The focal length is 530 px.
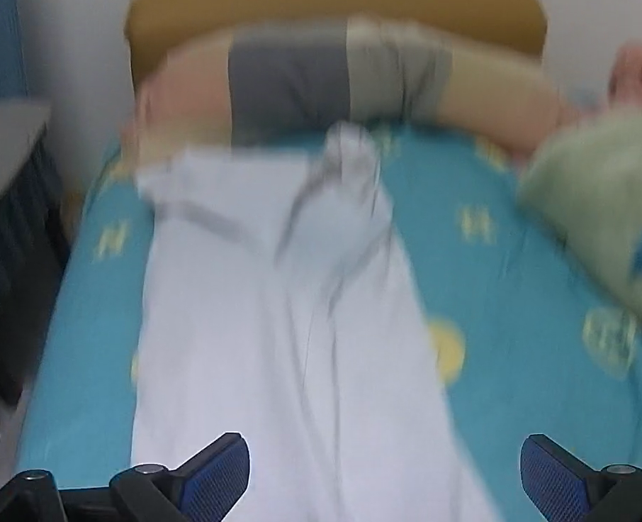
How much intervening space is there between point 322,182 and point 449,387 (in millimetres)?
264

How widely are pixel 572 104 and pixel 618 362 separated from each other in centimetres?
52.6

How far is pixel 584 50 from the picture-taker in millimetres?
1103

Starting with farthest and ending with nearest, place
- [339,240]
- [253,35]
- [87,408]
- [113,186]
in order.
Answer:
[253,35] → [113,186] → [339,240] → [87,408]

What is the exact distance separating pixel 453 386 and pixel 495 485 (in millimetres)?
90

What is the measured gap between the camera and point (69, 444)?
36.0 cm

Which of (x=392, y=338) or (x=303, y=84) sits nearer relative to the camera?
(x=392, y=338)

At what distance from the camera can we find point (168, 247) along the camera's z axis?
1.565 feet

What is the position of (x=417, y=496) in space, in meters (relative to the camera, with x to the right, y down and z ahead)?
(0.055, 0.138, 0.285)

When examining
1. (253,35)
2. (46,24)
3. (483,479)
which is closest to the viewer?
(483,479)

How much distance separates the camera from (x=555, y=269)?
512 mm

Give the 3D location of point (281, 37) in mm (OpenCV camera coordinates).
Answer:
(-66, -335, 744)

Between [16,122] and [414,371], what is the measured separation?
2.642 ft

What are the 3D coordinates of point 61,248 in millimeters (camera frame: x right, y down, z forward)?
(-577, -40, 1072)

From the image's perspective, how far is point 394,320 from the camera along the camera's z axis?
432mm

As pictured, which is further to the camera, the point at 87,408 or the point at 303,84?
the point at 303,84

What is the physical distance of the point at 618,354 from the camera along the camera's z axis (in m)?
0.42

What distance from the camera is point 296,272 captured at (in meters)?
0.45

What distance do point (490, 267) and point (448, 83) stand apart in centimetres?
32.9

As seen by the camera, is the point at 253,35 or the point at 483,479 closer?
the point at 483,479

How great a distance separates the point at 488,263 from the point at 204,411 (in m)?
0.32

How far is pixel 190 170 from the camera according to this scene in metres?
0.52

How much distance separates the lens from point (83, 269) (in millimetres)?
538
